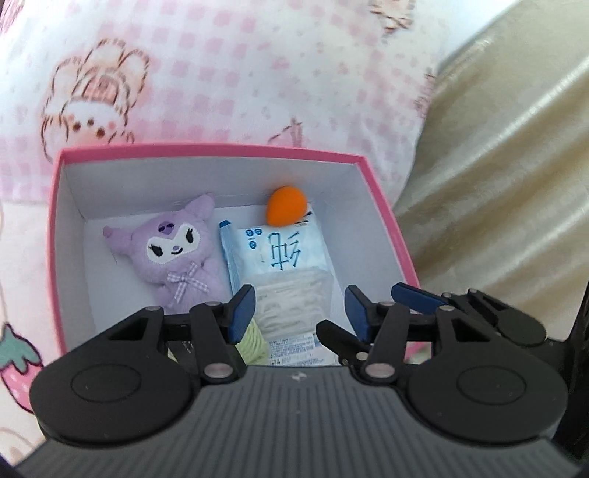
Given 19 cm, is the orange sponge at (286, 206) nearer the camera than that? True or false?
false

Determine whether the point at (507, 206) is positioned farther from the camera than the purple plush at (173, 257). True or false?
true

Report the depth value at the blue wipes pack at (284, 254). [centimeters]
28.7 cm

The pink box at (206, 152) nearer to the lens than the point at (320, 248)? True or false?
true

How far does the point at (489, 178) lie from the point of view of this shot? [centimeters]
48.5 cm

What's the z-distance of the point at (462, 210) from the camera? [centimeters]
54.4 cm

